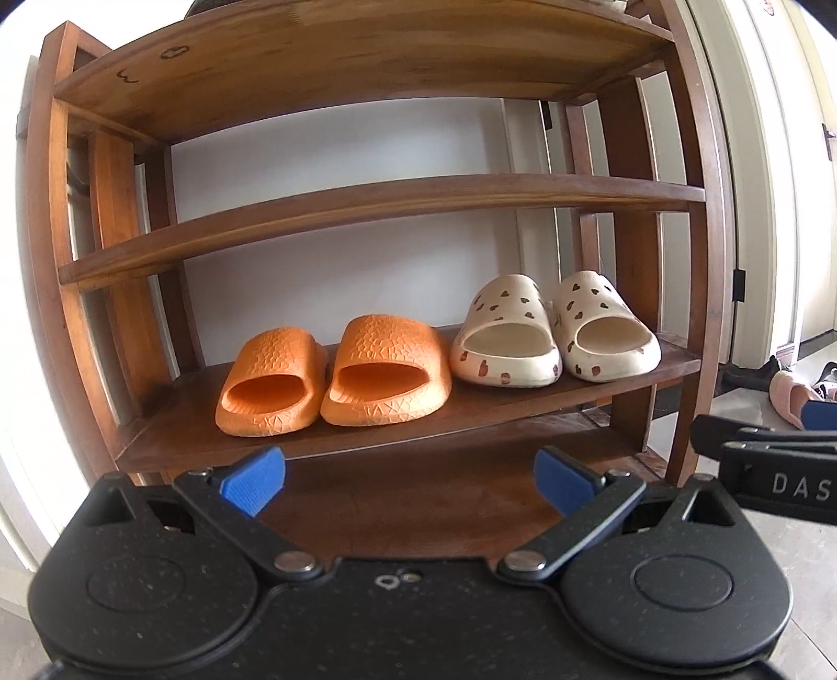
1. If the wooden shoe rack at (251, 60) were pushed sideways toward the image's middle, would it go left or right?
Right
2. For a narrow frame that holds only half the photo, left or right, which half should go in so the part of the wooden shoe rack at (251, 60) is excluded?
Right
